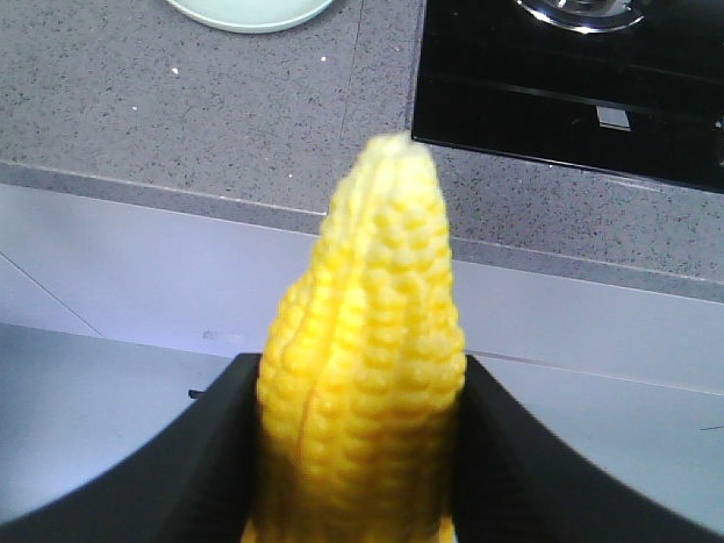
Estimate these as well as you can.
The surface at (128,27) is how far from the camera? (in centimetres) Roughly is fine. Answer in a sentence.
From where the picture was taken, the surface at (128,27) is about 50 centimetres away.
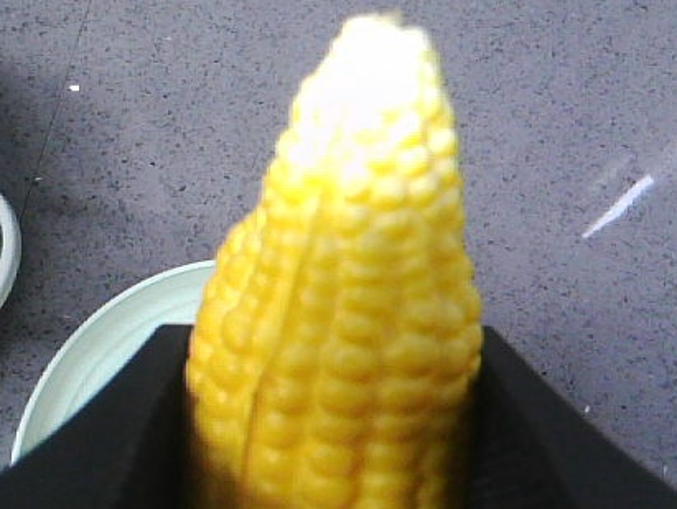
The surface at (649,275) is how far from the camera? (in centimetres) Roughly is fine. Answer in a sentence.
From where the picture was taken, the surface at (649,275) is about 45 centimetres away.
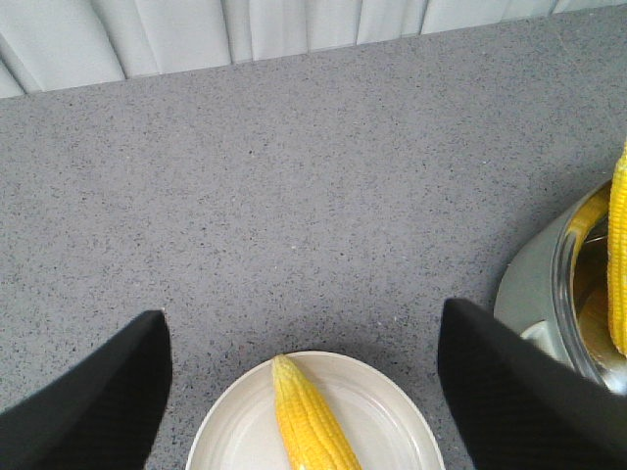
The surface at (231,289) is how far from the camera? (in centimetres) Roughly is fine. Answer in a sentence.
From where the picture was taken, the surface at (231,289) is about 44 centimetres away.
